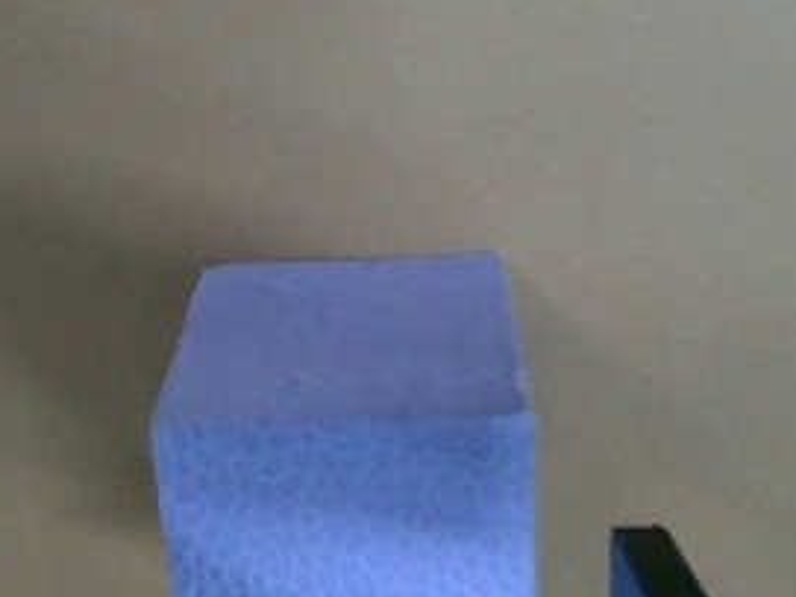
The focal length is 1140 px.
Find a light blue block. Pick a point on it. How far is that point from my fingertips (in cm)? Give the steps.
Where the fingertips would meet: pixel (278, 551), depth: about 16.4 cm
Light blue block: pixel (342, 427), depth: about 16.6 cm
Forward = object depth - fingertip depth = 16.6 - 16.4 = 0.2 cm
Right of the fingertips: about 0.9 cm
Down from the fingertips: about -1.7 cm
Straight-line distance = sqrt(forward^2 + right^2 + down^2) = sqrt(0.2^2 + 0.9^2 + (-1.7)^2) = 1.9 cm
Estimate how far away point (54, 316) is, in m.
0.231
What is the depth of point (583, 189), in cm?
22.2
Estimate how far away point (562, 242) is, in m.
0.225
